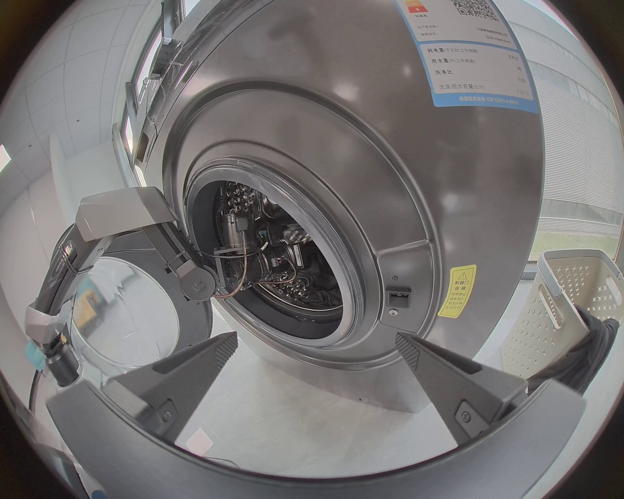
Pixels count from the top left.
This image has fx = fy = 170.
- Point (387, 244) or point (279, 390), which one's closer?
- Point (387, 244).
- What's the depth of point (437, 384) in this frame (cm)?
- Approximately 5.3 cm.
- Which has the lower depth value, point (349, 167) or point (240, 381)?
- Point (349, 167).
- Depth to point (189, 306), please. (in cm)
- Approximately 32.3 cm.
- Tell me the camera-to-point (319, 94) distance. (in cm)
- Approximately 7.9 cm.
